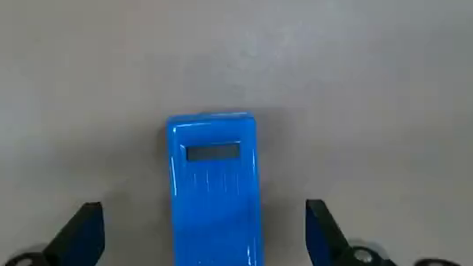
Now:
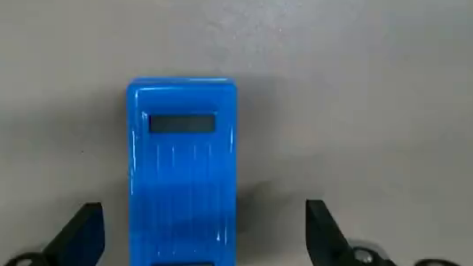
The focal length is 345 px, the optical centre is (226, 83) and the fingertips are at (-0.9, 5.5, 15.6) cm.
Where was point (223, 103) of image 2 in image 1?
[245, 133]
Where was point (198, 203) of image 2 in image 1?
[229, 218]
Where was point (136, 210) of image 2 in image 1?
[179, 226]
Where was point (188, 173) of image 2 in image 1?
[220, 193]
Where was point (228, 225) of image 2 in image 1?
[255, 236]
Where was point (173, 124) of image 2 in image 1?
[205, 153]
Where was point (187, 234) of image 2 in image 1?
[221, 245]
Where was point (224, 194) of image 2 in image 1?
[250, 209]
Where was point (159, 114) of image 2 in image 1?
[194, 146]
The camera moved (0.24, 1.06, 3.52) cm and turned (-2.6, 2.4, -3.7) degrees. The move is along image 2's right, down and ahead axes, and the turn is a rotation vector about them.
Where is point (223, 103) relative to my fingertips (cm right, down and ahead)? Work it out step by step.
Match in image 1: (245, 133)
Lens distortion: small
With the camera's turn undone = (245, 133) rotated by (2.6, -2.4, 3.7) degrees = (228, 118)
Shift in y = 118 - 103 = 15 px
Pixels from centre = 118 - 83 = 35 px
Depth = (focal length * move down - pixels from centre * move ahead) / shift = (345 * 1.06 - 35 * 3.52) / 15 = (365.7 - 123.2) / 15 = 242.5 / 15 = 16.2 cm
Right of the camera = (x - centre x) * depth / focal length = (223 - 226) * 16.2 / 345 = -0.1 cm
Down from the camera = (y - centre y) * depth / focal length = (103 - 83) * 16.2 / 345 = 0.9 cm
From the fingertips = (right, down, depth) - fingertips = (-0.1, 0.9, 16.2) - (-0.9, 5.5, 15.6) = (0.8, -4.6, 0.6) cm
Between the fingers? no
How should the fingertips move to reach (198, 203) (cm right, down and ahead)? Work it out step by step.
Match in image 1: (229, 218)
Lens distortion: small
With the camera's turn undone = (229, 218) rotated by (2.6, -2.4, 3.7) degrees = (207, 200)
Shift in x = 207 - 198 = 9 px, too small to triangulate
Estimated depth ~ 16.2 cm
Right of the camera = (x - centre x) * depth / focal length = (198 - 226) * 16.2 / 345 = -1.3 cm
Down from the camera = (y - centre y) * depth / focal length = (203 - 83) * 16.2 / 345 = 5.6 cm
From the fingertips = (right, down, depth) - fingertips = (-1.3, 5.6, 16.2) - (-0.9, 5.5, 15.6) = (-0.4, 0.1, 0.6) cm
Between the fingers? maybe
